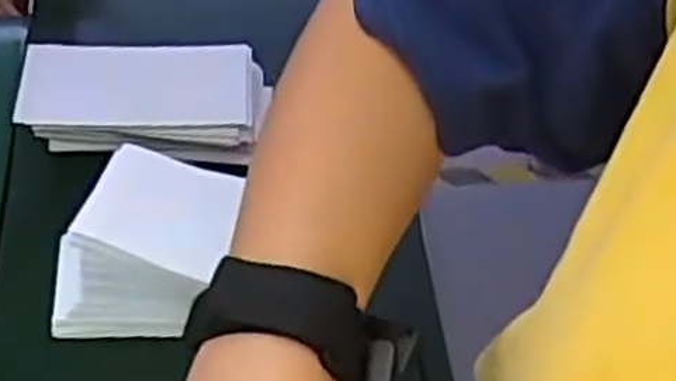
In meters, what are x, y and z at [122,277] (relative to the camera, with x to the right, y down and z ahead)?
(-0.126, 0.051, 0.590)

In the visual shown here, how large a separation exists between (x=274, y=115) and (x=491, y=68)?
3.48 inches

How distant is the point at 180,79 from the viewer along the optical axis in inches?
28.97

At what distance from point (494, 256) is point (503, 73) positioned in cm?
29.6

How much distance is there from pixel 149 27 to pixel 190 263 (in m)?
0.34

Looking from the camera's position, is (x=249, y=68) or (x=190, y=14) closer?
(x=249, y=68)

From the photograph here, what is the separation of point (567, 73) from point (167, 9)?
1.869 ft

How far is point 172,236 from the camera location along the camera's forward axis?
0.57m

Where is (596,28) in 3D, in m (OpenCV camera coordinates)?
(0.077, -0.048, 0.307)

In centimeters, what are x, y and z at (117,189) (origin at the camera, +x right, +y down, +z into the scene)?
(-12.9, -0.1, 59.0)

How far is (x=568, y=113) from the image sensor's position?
1.117 ft

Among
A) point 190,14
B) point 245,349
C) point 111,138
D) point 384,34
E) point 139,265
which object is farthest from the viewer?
point 190,14

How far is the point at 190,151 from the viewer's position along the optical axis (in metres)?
0.71

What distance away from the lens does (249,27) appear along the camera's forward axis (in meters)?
0.88

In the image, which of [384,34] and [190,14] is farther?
[190,14]

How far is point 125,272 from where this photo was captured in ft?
1.92

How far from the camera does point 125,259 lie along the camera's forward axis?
575 millimetres

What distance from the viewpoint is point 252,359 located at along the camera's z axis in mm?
304

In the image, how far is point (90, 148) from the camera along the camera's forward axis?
0.71m

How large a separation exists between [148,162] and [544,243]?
0.24m

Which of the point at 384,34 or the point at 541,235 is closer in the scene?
the point at 384,34

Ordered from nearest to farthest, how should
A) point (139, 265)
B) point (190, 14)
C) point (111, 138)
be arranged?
point (139, 265)
point (111, 138)
point (190, 14)
